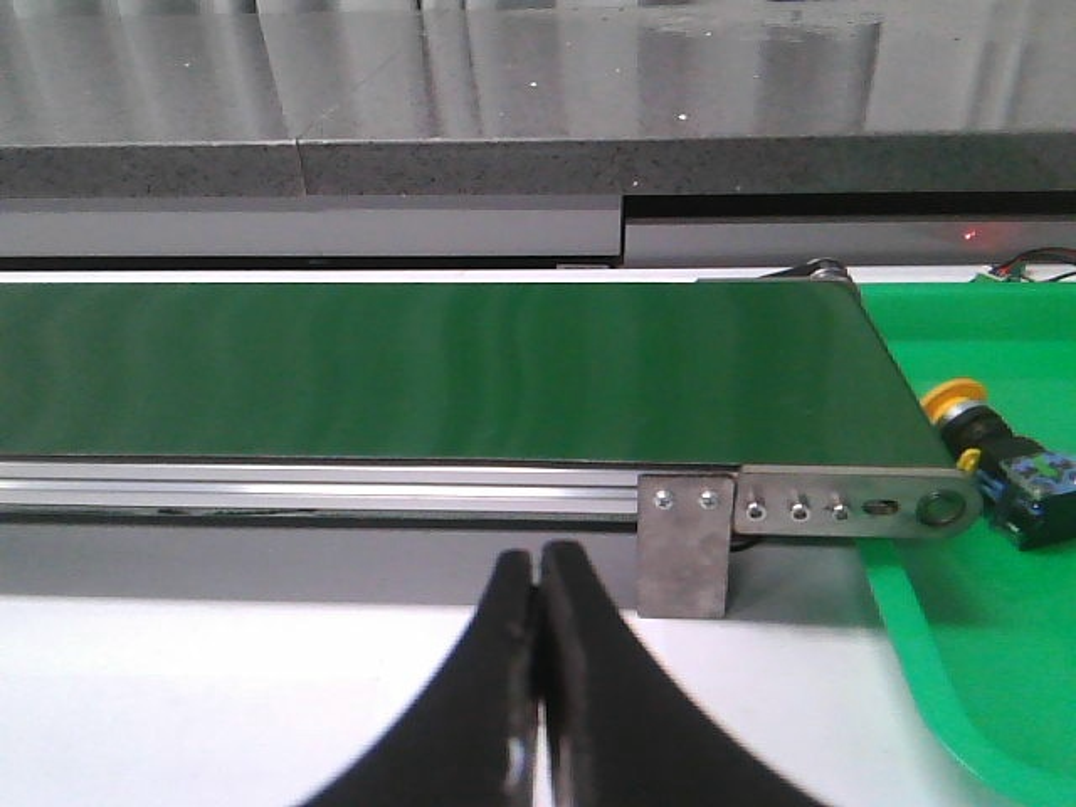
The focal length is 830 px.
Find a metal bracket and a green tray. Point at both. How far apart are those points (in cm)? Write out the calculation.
Metal bracket: pixel (688, 542), depth ≈ 30.2 cm
Green tray: pixel (975, 675), depth ≈ 29.2 cm
Difference across the image ≈ 10.7 cm
Depth difference = 30.2 - 29.2 = 1.0 cm
Distance = √(difference across the image² + depth difference²) = √(10.7² + 1.0²) = 10.7 cm
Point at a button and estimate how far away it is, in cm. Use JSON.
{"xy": [1004, 459], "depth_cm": 34.6}
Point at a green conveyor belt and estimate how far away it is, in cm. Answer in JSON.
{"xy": [439, 372], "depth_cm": 34.9}
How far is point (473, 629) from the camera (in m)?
0.090
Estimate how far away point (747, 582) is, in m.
0.337
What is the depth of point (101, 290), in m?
0.428
